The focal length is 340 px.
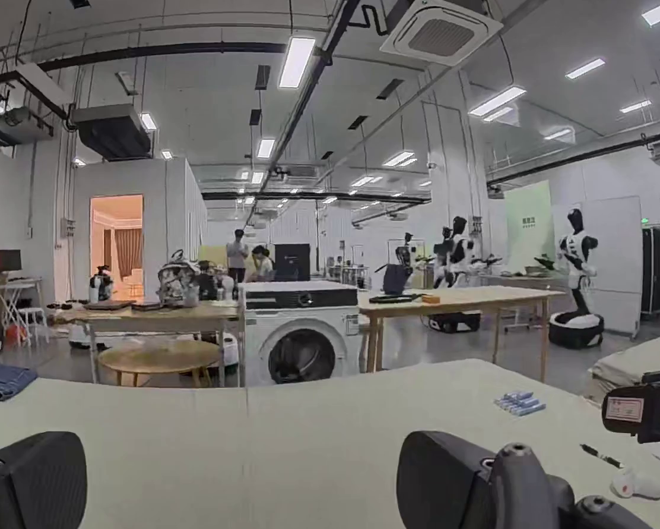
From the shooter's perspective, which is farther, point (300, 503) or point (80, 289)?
point (80, 289)

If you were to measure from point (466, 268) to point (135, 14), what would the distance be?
258.62 inches

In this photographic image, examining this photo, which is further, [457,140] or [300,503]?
[457,140]

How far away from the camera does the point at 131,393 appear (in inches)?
35.48

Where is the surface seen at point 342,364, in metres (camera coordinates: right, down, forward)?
(0.081, 0.524, 1.756)

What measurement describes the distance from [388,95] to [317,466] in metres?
9.125

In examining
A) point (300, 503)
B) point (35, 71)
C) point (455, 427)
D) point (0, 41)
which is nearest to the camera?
point (300, 503)

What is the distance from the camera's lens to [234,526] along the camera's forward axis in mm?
422

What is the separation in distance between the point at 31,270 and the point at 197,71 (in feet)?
17.854

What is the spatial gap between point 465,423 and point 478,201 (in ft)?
23.248

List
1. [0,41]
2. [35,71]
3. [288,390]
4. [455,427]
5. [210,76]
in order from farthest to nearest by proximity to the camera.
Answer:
[210,76] → [0,41] → [35,71] → [288,390] → [455,427]

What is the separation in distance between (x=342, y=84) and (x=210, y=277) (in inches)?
266.42

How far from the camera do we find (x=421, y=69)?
6.952 metres

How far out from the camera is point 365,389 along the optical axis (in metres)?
1.100

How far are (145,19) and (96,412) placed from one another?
628.2 cm

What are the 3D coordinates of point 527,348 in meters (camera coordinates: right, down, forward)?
(2.451, 0.943, 3.674)

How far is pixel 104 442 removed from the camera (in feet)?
1.908

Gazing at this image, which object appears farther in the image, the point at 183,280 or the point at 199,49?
the point at 199,49

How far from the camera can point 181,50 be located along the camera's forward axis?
340.4cm

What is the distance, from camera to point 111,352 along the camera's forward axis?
1.726 metres

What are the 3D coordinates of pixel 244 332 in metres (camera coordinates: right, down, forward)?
(-0.405, 0.332, 1.580)

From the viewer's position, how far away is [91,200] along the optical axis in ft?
17.801

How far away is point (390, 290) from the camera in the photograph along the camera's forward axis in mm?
2416
